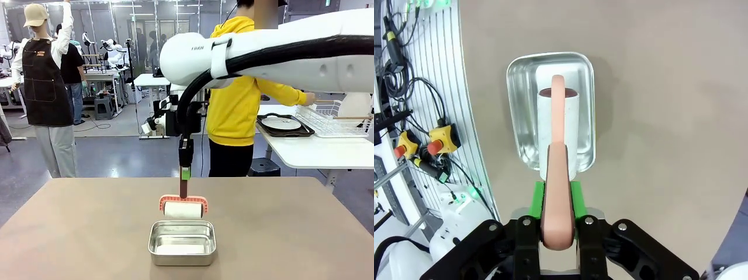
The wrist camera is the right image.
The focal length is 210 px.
Now determine: pixel (448, 41) or the roll @ (571, 128), which is farther from the camera?
Options: the roll @ (571, 128) | pixel (448, 41)
pixel (448, 41)
What depth would a depth sensor at the camera report for the pan @ (523, 76)?
Options: 13 inches | 7 inches
13 inches
If I drew a straight line from the roll @ (571, 128) to pixel (448, 41), how long would it be?
Options: 75 inches | 21 inches | 143 inches | 39 inches
21 inches
From where this photo was taken, how far away is pixel (424, 247)?
Options: 74 inches | 21 inches | 140 inches | 40 inches
21 inches
distance camera pixel (735, 138)
Options: 12 inches | 8 inches
12 inches
